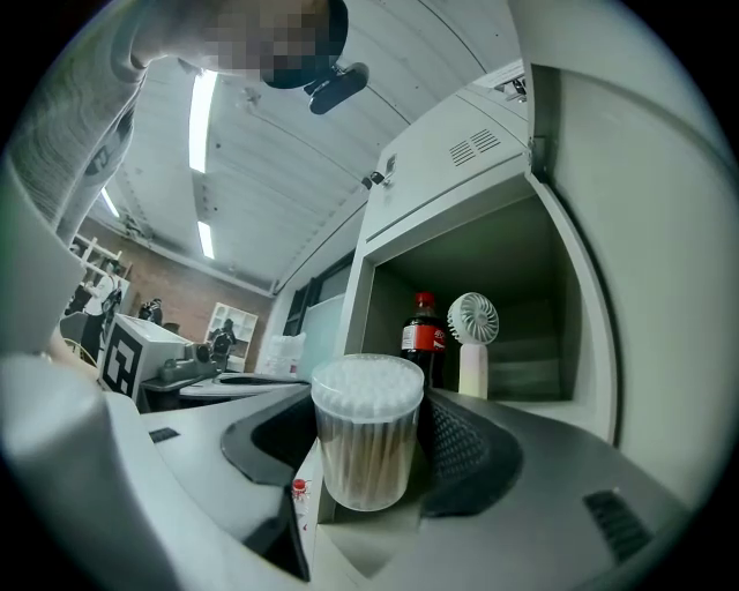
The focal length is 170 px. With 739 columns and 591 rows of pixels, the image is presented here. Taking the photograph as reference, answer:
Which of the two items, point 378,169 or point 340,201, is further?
point 340,201

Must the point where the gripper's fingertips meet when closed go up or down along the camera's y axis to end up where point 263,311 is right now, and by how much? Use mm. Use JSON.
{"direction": "down", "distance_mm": 292}

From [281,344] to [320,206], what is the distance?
68.80 inches

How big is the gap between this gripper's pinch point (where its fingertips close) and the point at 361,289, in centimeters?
17.5

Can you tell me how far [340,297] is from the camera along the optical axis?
226.4 centimetres

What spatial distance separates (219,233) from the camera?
2.559 meters

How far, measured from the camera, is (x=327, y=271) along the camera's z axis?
10.015ft

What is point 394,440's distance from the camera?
70 millimetres

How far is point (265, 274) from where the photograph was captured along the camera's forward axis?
3.893 metres

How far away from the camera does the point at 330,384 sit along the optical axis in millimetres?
75

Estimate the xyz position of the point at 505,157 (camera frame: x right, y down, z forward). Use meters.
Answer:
(0.148, -0.153, 0.131)

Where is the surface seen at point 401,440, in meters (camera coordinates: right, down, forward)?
(0.016, 0.071, 0.072)

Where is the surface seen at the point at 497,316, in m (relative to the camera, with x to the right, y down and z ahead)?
(0.154, 0.024, 0.184)

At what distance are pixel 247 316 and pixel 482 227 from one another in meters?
4.665

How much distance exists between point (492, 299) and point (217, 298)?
4761mm

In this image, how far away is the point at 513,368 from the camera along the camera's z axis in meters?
0.361

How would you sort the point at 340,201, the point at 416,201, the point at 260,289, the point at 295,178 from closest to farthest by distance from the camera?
the point at 416,201 < the point at 295,178 < the point at 340,201 < the point at 260,289

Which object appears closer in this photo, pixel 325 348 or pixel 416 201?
pixel 416 201

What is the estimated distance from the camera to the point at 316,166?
1.560 meters

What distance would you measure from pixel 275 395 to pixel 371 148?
1951 mm

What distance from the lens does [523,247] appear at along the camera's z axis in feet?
0.748

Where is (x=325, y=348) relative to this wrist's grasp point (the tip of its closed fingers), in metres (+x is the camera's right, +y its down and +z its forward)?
(-0.542, 0.569, 1.951)

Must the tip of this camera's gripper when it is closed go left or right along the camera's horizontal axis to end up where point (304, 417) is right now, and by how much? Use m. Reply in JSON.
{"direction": "left", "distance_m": 0.024}

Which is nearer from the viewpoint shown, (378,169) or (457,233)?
(457,233)

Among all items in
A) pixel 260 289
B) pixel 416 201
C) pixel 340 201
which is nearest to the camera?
pixel 416 201

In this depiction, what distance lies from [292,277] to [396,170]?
11.631ft

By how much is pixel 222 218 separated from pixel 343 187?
7.116 ft
